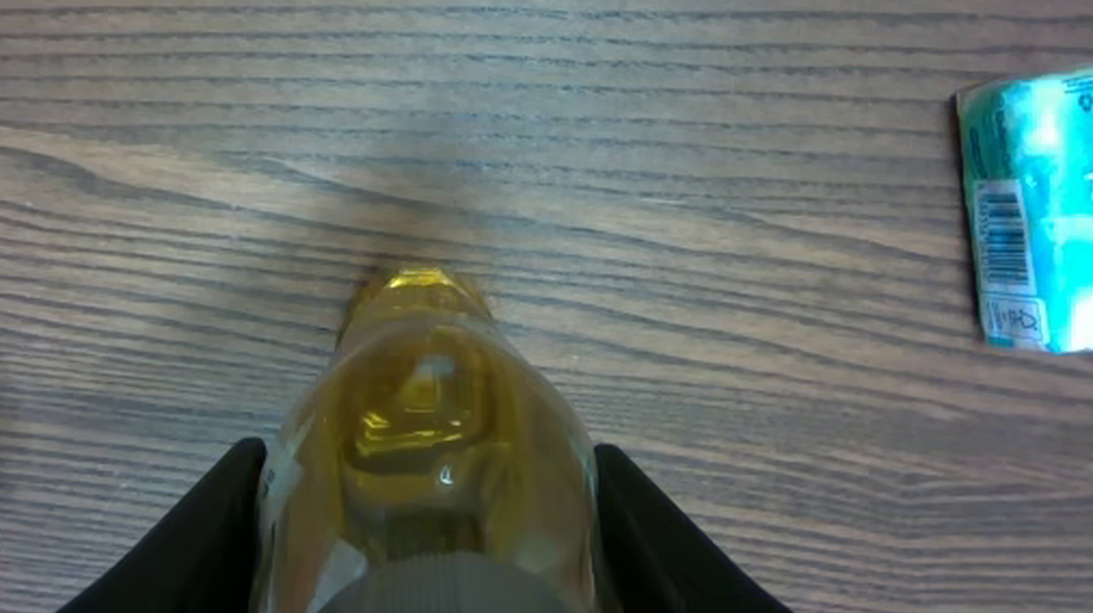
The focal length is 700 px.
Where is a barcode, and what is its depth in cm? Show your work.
Location: (1003, 234)
Opposite edges: (996, 182), (1008, 292)
Size in pixels = sqrt((1008 - 996)^2 + (292 - 182)^2) = 111 px
True size: about 3.1 cm
Distance = focal length * true size / size in pixels = 700 * 3.1 / 111 = 19.5 cm
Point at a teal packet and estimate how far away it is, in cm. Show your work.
Location: (1050, 126)
Opposite edges: (1049, 76), (1077, 351)
Size in pixels = sqrt((1077 - 1049)^2 + (351 - 76)^2) = 276 px
True size: about 7.3 cm
Distance = focal length * true size / size in pixels = 700 * 7.3 / 276 = 18.5 cm
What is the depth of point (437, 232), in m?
0.20
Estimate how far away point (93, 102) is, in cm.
19.8
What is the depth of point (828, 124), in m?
0.21
